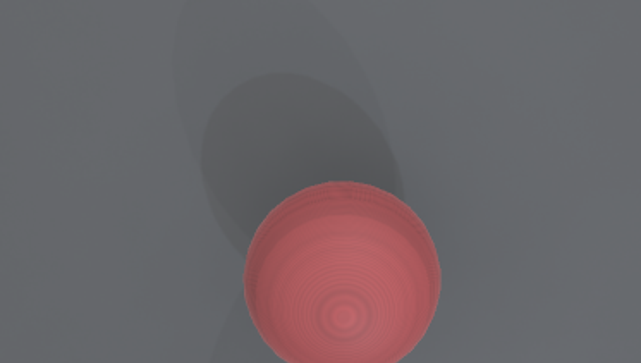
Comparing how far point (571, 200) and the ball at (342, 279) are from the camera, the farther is point (571, 200).
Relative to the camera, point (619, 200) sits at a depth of 209 millimeters.
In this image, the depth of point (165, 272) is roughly 214 millimeters.
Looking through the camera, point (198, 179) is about 208 millimeters away.
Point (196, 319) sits 217 millimeters from the camera.
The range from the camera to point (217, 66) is 202 millimeters.
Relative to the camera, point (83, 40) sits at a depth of 201 millimeters.
